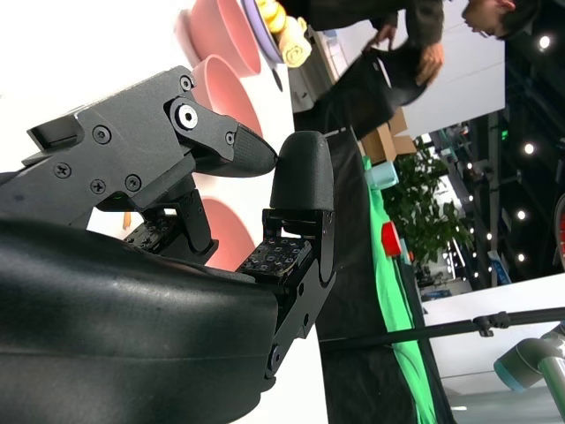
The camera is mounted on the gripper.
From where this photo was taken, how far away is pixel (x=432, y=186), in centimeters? 387.2 cm
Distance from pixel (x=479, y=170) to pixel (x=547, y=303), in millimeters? 3348 mm
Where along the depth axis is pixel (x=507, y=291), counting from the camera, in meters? 1.733 m
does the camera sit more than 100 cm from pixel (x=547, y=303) yes
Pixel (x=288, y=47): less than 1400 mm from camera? yes
